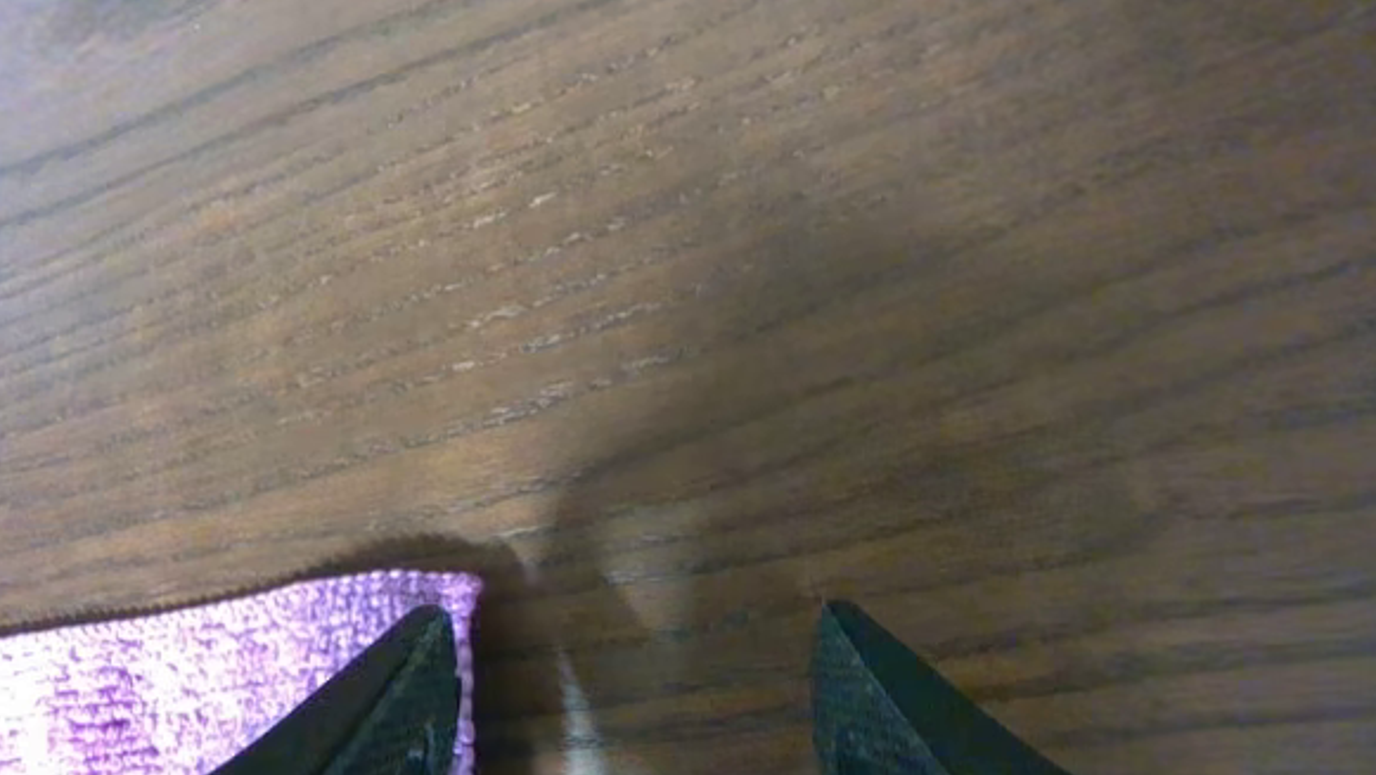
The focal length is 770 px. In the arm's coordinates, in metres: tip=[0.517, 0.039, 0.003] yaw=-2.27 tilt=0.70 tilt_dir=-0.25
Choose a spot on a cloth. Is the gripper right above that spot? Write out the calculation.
Cloth: at (88, 716)
Where the gripper would land: (651, 652)
Gap right in the image: about -0.105 m
Gap up in the image: about -0.018 m
Image right, in the arm's axes = (cos(yaw), sin(yaw)) = (cos(-2.27), sin(-2.27)) = (-0.644, -0.765)
Image up, in the arm's axes = (-sin(yaw), cos(yaw)) = (0.765, -0.644)
Move = gap right * image right + gap up * image up = -0.105 * (-0.644, -0.765) + (-0.018) * (0.765, -0.644) = (0.054, 0.092) m
Target = tip + move = (0.517, 0.039) + (0.054, 0.092) = (0.571, 0.131) m
Length of the move = sqrt(0.054^2 + 0.092^2) = 0.107 m
Lined up (within 0.02 m)? 0.107 >= 0.02, so no
